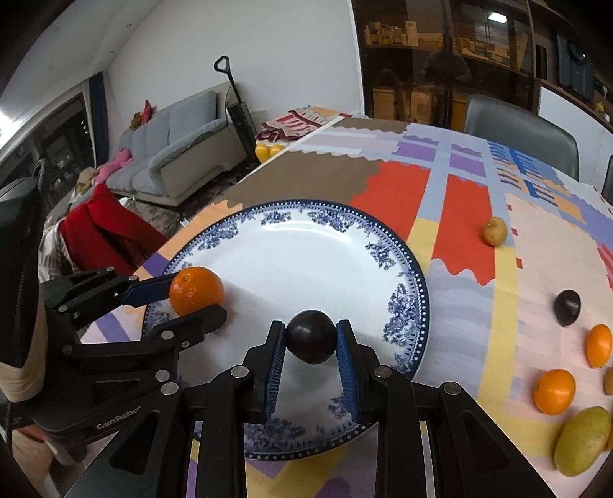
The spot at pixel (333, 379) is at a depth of 12.1 centimetres.
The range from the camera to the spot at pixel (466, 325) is 13.2 centimetres.
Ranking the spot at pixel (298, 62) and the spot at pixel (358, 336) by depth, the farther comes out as the spot at pixel (298, 62).
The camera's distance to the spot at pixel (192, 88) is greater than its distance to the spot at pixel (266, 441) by 152.9 centimetres.
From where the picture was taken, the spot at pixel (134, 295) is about 13.0 centimetres away.
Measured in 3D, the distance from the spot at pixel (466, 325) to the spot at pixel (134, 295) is 23.0 centimetres.
